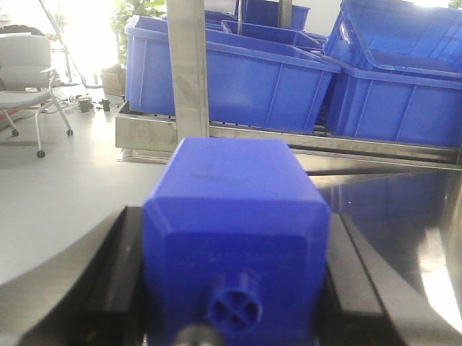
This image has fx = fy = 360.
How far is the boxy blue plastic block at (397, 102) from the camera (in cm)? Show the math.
True size ≈ 14.6 cm
Edge pixels: (392, 140), (402, 76)
Size in pixels = sqrt((402 - 392)^2 + (140 - 76)^2) = 65 px
Distance from the camera = focal length * true size / size in pixels = 360 * 14.6 / 65 = 80.9 cm
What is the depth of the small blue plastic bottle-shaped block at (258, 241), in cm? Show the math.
True size ≈ 4.1 cm
Edge pixels: (144, 240), (326, 243)
Size in pixels = sqrt((326 - 144)^2 + (243 - 240)^2) = 182 px
Distance from the camera = focal length * true size / size in pixels = 360 * 4.1 / 182 = 8.1 cm
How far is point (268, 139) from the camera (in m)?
0.13
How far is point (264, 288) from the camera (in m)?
0.08
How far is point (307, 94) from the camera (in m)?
0.82
